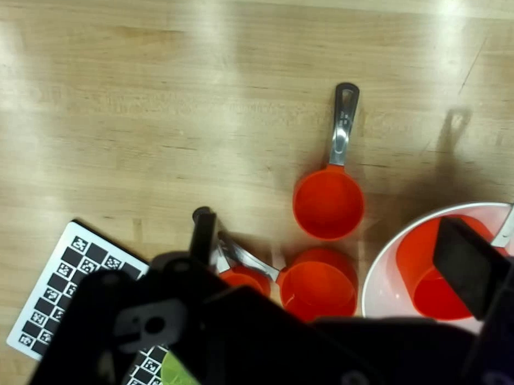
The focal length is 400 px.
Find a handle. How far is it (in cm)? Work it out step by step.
Position in the image: (346, 90)
Opposite edges: (340, 165), (348, 83)
Size in pixels = √((348 − 340)² + (165 − 83)²) = 82 px
Real size ≈ 7.1 cm
Depth = focal length × real size / size in pixels = 400 × 7.1 / 82 = 34.6 cm
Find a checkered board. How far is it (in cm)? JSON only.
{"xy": [84, 254], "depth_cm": 42.7}
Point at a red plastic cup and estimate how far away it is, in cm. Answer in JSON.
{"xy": [329, 197], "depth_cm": 35.9}
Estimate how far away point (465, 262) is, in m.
0.138
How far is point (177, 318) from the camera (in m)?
0.113
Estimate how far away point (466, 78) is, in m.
0.338
